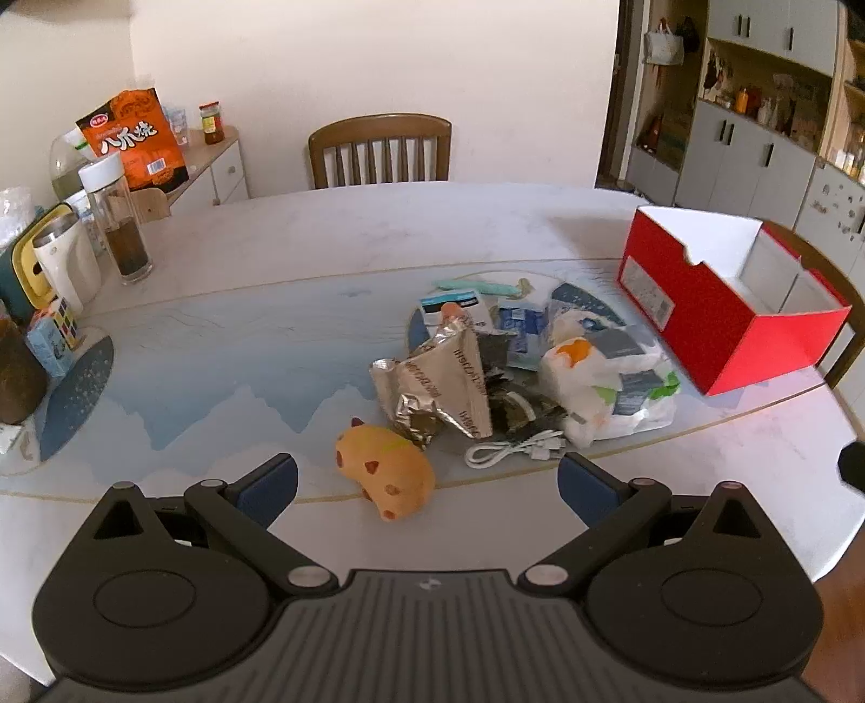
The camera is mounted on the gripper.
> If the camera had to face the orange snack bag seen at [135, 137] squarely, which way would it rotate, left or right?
left
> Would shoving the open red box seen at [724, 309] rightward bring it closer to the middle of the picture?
no
